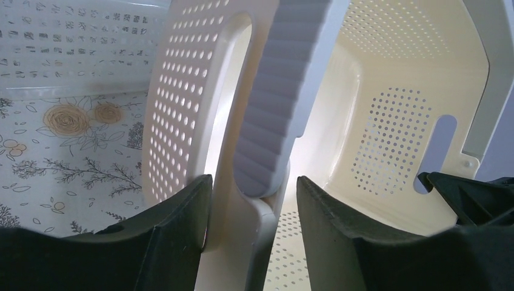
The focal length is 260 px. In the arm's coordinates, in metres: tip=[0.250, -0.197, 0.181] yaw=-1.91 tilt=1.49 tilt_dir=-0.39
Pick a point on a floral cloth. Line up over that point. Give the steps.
Floral cloth: pixel (72, 137)
Spot straight below the gripper: (157, 245)
Error right in the picture ≈ -0.111 m
Error up in the picture ≈ 0.091 m
Picture right, in the arm's axes = (cos(yaw), sin(yaw)) = (cos(-1.91), sin(-1.91)) = (-0.333, -0.943)
Picture up, in the arm's axes = (-sin(yaw), cos(yaw)) = (0.943, -0.333)
Move = error right × picture right + error up × picture up = -0.111 × (-0.333, -0.943) + 0.091 × (0.943, -0.333) = (0.123, 0.074) m
Goal = tip + move = (0.250, -0.197) + (0.123, 0.074) = (0.373, -0.123) m
Distance to move = √(0.123² + 0.074²) = 0.144 m
Lined up before moving (within 0.02 m)? 0.144 ≥ 0.02, so no
